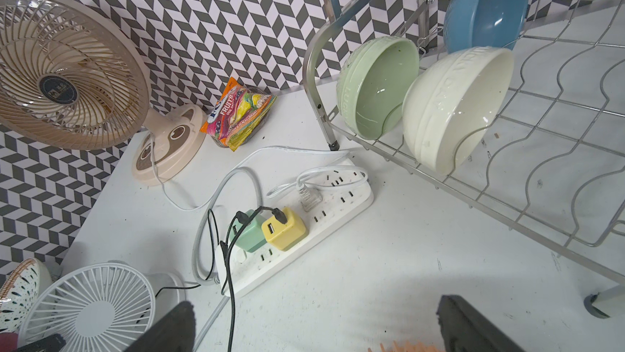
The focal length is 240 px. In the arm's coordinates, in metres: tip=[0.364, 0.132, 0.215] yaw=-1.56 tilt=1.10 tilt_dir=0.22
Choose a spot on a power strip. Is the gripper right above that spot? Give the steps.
Power strip: pixel (330, 219)
Going straight down, the gripper lands at: (372, 327)
Offset right in the image ≈ -0.031 m
Offset up in the image ≈ 0.110 m
Image right, in the arm's axes = (cos(yaw), sin(yaw)) = (cos(-1.56), sin(-1.56)) = (0.011, -1.000)
Image up, in the arm's axes = (-sin(yaw), cos(yaw)) = (1.000, 0.011)
Move = offset right · image right + offset up · image up = -0.031 · (0.011, -1.000) + 0.110 · (1.000, 0.011) = (0.110, 0.032) m
Goal = tip + move = (0.364, 0.132) + (0.110, 0.032) = (0.474, 0.164) m
Length of the move = √(0.110² + 0.032²) = 0.115 m
Lined up (within 0.02 m)? 0.115 ≥ 0.02, so no
